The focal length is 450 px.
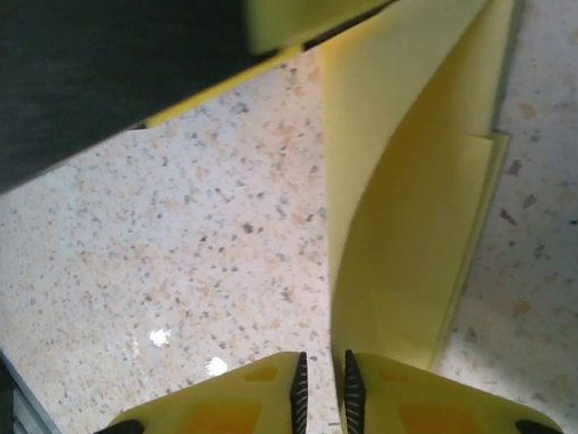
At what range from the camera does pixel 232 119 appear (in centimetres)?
13.9

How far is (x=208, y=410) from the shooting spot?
7.0 cm

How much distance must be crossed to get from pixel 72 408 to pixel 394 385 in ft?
0.815

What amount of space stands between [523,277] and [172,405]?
71mm

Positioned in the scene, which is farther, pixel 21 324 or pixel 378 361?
pixel 21 324

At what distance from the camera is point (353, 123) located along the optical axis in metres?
0.108

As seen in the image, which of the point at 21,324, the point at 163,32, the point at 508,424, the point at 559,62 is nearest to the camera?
the point at 163,32

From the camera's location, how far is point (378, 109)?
0.102 m

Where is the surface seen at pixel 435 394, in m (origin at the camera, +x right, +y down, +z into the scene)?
(0.023, 0.028, 0.069)

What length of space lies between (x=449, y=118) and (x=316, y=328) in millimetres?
70

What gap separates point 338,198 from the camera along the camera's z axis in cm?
11.6

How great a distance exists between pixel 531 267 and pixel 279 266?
71 millimetres

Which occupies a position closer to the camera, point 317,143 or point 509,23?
point 509,23

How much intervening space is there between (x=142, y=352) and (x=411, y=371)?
0.499 feet

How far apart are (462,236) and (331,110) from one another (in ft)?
0.148

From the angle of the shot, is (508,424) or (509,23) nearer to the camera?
(508,424)

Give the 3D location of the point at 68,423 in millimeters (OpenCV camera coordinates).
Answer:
(-128, 119, 269)

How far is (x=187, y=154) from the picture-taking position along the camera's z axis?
15.7 centimetres

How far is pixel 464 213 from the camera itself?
0.094m

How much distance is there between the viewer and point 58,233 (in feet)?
0.777

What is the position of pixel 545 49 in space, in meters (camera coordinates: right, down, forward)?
(0.049, -0.032, 0.080)

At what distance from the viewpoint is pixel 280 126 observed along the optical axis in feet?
0.416

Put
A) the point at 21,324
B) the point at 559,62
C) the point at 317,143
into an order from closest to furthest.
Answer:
the point at 559,62 → the point at 317,143 → the point at 21,324
